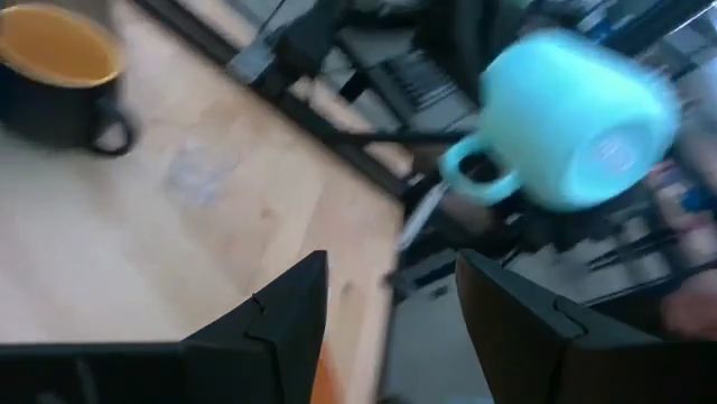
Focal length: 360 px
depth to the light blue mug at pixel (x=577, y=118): 20.2 centimeters
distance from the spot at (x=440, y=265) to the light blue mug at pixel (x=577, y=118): 72.0 centimeters
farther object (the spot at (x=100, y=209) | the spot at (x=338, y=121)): The spot at (x=338, y=121)
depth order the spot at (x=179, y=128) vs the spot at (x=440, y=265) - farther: The spot at (x=440, y=265)
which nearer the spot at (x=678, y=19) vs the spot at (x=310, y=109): The spot at (x=678, y=19)
